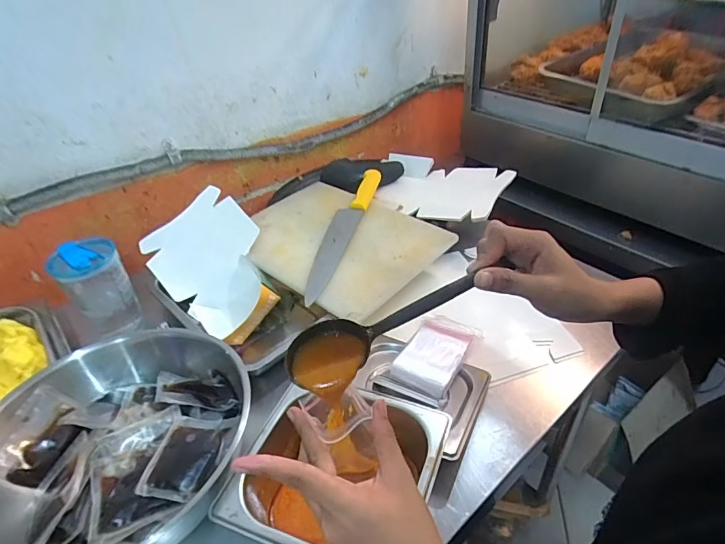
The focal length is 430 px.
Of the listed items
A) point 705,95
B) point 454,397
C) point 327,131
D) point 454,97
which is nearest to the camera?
point 454,397

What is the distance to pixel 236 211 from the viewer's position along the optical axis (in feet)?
2.456

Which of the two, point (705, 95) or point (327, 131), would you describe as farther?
point (327, 131)

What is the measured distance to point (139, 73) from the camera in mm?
729

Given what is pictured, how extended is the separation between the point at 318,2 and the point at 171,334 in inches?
26.61

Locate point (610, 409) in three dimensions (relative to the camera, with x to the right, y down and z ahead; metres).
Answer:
(0.682, 0.378, 1.150)

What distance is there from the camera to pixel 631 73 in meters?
0.796

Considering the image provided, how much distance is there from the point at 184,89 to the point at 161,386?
0.515 metres

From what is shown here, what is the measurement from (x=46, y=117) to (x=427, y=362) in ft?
2.193

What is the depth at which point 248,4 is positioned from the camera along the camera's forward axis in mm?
759

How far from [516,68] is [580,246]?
41.5 centimetres

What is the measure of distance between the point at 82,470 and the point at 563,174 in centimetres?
85.7

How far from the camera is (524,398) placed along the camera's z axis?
0.540 m

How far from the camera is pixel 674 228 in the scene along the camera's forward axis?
2.326ft

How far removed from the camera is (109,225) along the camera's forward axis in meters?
0.800

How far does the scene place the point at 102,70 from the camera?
702 mm

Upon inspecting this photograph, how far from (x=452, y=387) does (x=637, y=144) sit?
52.6 centimetres

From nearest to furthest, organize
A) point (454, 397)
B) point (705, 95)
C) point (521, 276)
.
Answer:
1. point (521, 276)
2. point (454, 397)
3. point (705, 95)

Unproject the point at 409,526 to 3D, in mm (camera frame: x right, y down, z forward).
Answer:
(30, 158, 268)

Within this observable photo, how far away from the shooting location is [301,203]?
837 mm

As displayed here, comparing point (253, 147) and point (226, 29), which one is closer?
point (226, 29)

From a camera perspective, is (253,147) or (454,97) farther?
(454,97)

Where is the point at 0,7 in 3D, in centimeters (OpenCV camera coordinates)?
(-47.6, -35.0, 61.0)
